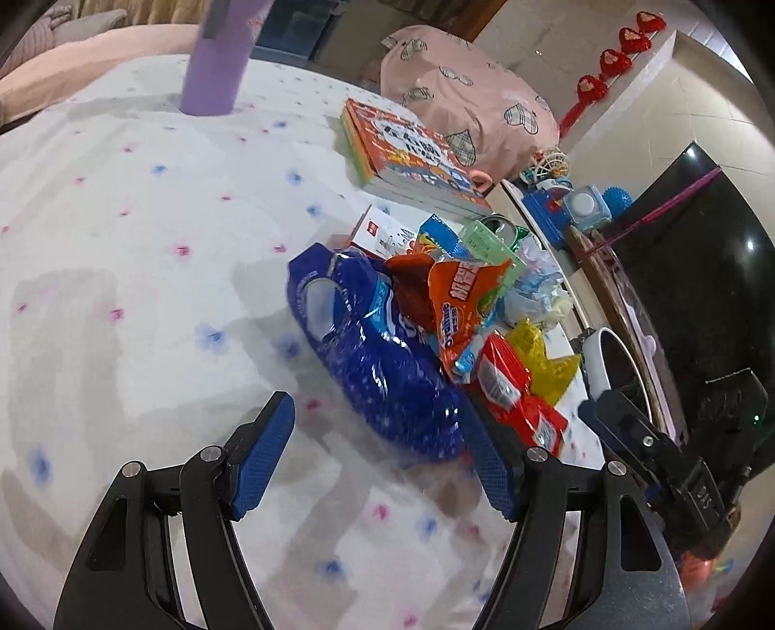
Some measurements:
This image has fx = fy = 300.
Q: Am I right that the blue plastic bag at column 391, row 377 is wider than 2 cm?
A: yes
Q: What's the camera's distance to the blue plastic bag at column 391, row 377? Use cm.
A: 11.8 cm
